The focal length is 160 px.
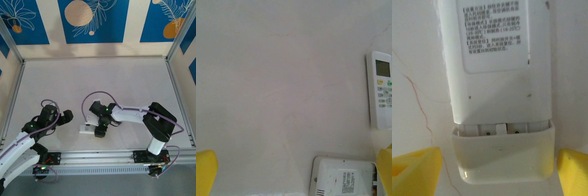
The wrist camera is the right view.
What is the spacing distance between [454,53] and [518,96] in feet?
0.12

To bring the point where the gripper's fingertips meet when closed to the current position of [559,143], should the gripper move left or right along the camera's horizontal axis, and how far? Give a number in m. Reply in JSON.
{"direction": "right", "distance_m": 0.037}

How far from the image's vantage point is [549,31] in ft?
0.24

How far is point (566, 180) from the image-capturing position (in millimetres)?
81

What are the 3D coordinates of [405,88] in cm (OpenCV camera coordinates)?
(-5.3, -0.6, 10.4)

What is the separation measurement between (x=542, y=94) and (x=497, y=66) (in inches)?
1.01

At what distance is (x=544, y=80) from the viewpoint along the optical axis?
2.97 inches

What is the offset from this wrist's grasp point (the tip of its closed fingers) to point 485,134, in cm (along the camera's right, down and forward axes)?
(-0.8, -1.4, -0.8)

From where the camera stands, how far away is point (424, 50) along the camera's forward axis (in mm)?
97

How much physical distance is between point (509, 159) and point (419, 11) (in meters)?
0.10

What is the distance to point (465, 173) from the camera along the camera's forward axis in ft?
0.30

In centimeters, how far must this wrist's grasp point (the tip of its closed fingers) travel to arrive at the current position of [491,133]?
1.9

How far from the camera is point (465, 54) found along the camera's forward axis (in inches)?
3.02

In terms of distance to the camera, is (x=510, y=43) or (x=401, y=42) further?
(x=401, y=42)

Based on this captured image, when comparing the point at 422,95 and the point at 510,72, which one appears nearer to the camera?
the point at 510,72

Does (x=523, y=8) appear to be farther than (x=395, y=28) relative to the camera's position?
No

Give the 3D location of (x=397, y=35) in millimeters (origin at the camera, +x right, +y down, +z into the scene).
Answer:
(-56, -37, 98)

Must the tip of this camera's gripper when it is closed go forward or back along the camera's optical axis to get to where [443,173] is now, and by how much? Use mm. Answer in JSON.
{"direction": "forward", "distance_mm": 18}

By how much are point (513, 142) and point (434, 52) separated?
0.07 meters

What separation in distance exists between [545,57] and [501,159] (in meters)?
0.06

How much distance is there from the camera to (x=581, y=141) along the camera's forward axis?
9.3 centimetres

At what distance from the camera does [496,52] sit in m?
0.07

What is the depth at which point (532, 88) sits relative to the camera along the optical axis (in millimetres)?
75

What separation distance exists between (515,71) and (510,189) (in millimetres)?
80

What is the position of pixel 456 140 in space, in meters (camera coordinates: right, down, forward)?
(-0.018, 0.023, 0.087)
